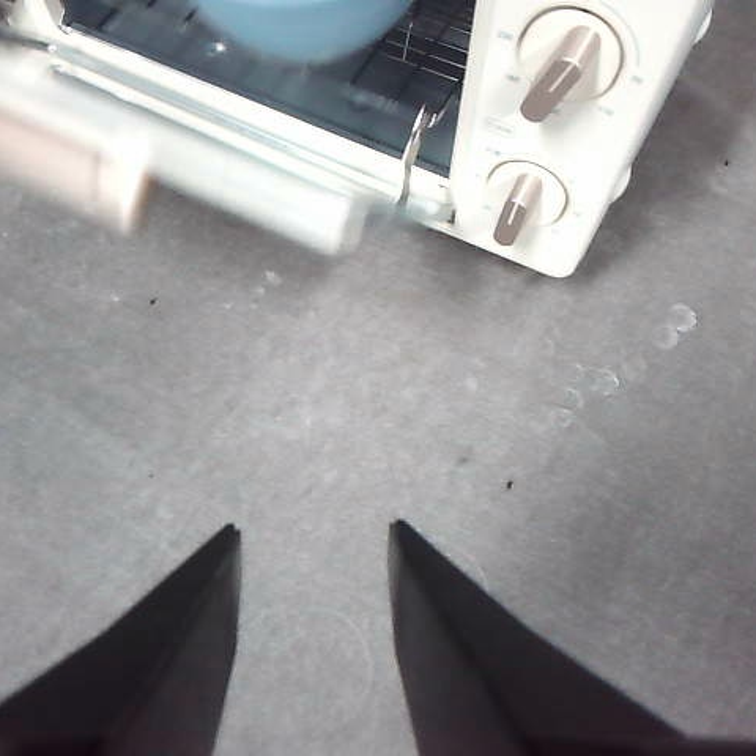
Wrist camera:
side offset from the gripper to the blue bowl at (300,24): left: 0.5 cm
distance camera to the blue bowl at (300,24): 28.4 cm
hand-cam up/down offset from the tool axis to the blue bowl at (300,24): up: 10.0 cm
